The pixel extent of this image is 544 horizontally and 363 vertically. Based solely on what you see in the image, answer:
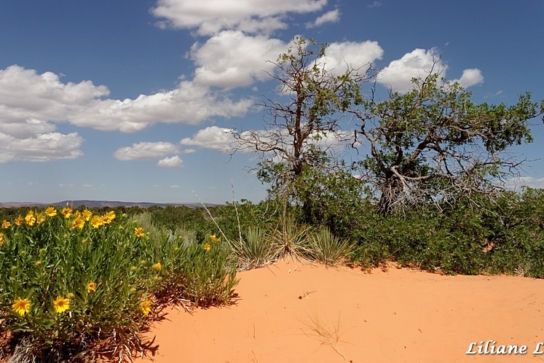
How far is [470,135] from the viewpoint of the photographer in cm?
1079

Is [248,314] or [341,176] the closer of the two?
[248,314]

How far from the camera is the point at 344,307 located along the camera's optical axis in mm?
5769

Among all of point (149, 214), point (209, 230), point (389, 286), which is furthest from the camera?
point (149, 214)

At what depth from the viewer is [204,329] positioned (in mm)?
4992

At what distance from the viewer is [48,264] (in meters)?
4.22

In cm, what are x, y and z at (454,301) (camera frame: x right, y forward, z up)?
(261, 632, -171)

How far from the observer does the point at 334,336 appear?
506 cm

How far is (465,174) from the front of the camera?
10.6 m

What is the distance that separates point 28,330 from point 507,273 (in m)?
8.06

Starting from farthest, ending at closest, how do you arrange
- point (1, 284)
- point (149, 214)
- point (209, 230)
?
point (149, 214) → point (209, 230) → point (1, 284)

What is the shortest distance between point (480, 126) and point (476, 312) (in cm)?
599

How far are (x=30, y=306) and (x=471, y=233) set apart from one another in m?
7.95

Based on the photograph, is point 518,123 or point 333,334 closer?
point 333,334

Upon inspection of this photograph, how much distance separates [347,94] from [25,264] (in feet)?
26.4

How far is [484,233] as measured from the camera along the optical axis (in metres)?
8.83

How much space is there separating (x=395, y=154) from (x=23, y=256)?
9212 millimetres

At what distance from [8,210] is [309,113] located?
1152cm

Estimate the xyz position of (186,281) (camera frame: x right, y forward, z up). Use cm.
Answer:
(-103, 530, -121)

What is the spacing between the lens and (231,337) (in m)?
4.92

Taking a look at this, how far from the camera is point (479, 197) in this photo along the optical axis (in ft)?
32.8

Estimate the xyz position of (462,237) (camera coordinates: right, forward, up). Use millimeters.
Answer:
(3732, 8676, -1094)

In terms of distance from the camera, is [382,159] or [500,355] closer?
[500,355]
